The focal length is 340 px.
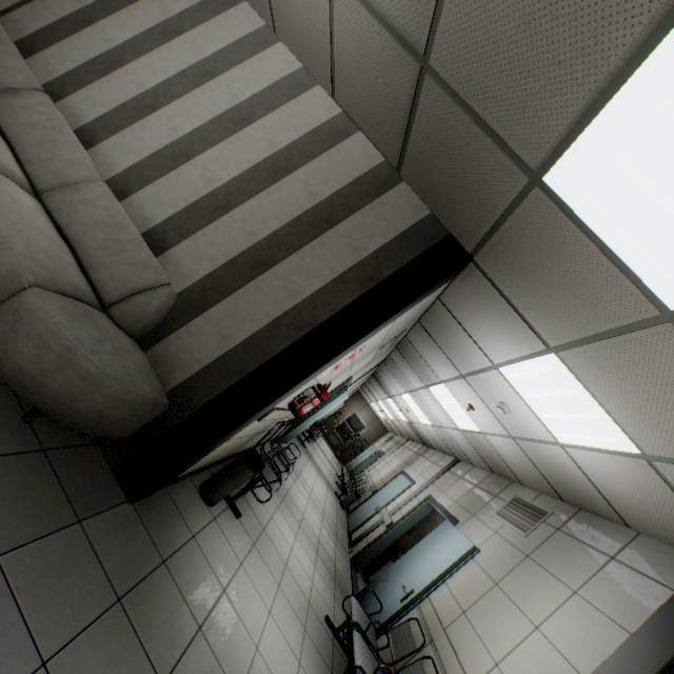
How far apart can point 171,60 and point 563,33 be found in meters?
3.60

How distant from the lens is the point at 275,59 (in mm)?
3369

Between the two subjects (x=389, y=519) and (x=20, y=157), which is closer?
(x=20, y=157)

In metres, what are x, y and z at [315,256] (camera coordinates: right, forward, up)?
(-0.19, 2.91, 0.69)

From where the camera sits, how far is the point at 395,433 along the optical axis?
17.2 m

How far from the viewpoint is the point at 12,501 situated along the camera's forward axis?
5.68 feet

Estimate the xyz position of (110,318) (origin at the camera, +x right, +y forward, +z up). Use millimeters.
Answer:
(-1739, 2582, 141)

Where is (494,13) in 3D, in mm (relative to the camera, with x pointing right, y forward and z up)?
(739, 1582, 1520)

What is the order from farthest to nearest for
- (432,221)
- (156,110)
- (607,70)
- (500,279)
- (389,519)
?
(389,519)
(156,110)
(432,221)
(500,279)
(607,70)

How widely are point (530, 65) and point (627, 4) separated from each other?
16.4 inches

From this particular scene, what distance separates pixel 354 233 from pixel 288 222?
594 mm

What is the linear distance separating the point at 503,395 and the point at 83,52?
577cm

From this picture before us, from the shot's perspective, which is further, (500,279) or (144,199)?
(144,199)

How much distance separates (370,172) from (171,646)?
376 cm

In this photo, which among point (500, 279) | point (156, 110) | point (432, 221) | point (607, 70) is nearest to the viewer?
point (607, 70)

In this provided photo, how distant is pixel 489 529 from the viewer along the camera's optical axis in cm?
488

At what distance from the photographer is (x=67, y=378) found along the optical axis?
2.04 meters

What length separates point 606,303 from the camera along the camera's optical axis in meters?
2.02

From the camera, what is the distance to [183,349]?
274cm

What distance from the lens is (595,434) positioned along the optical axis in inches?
114

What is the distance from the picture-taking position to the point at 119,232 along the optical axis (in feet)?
9.28

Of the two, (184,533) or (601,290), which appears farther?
(184,533)

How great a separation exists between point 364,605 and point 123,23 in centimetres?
777
